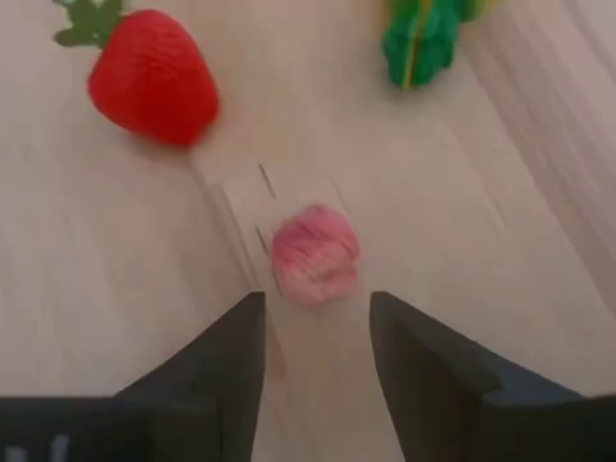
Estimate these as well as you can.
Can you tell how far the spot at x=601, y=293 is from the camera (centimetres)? From the lens, the spot at x=601, y=293 is about 15.2 centimetres away.
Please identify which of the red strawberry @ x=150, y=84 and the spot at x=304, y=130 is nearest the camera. Between the red strawberry @ x=150, y=84 and the spot at x=304, y=130, the lens is nearest to the red strawberry @ x=150, y=84.
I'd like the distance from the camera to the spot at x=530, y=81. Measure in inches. The estimated depth of the spot at x=530, y=81 from the camera is 6.6 inches.
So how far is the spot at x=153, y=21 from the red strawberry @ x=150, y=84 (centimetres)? The distance separating the spot at x=153, y=21 and the red strawberry @ x=150, y=84 is roughly 2.1 centimetres.
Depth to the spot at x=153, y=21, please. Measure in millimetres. Along the camera's viewing axis, the spot at x=153, y=21 is 133 millimetres out.
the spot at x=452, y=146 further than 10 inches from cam No
